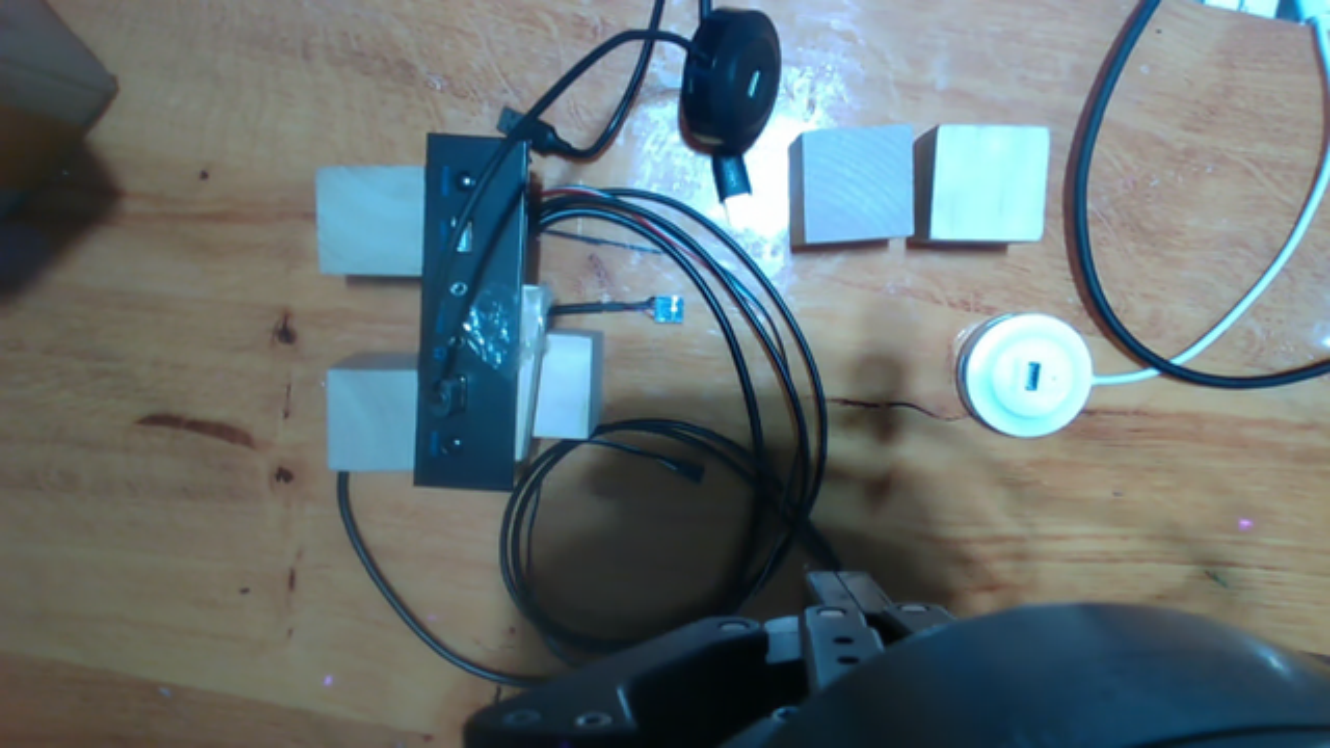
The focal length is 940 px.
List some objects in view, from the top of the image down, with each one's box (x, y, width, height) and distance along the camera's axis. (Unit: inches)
- cardboard box: [0, 0, 116, 216], 16.8 in
- wooden block: [790, 125, 124, 120], 16.3 in
- wooden block: [916, 125, 136, 118], 16.3 in
- black rectangular electronic panel: [414, 135, 116, 355], 15.5 in
- wooden block: [316, 166, 110, 110], 16.5 in
- black coiled cable: [337, 189, 503, 499], 18.8 in
- white round USB device: [958, 314, 135, 124], 17.7 in
- wooden block: [534, 330, 69, 108], 16.8 in
- wooden block: [326, 353, 92, 119], 16.6 in

